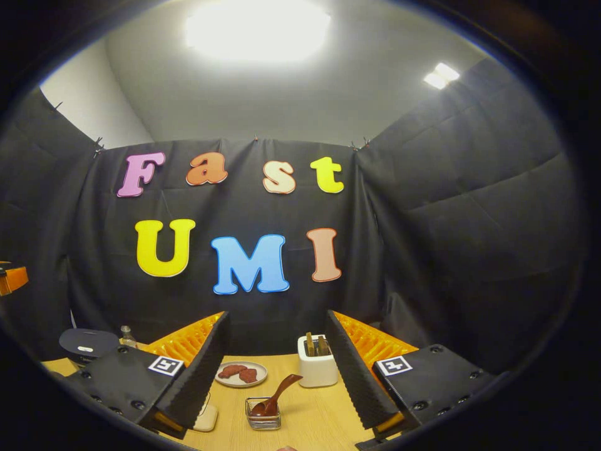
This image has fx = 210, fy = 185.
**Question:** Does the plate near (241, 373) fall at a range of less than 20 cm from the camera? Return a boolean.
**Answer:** False

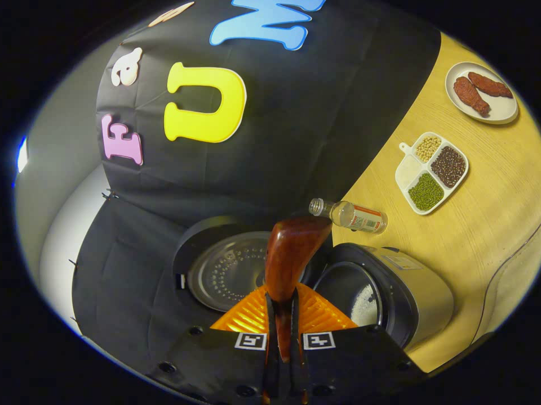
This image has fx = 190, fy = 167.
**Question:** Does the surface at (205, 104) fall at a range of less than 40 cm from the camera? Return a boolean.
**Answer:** False

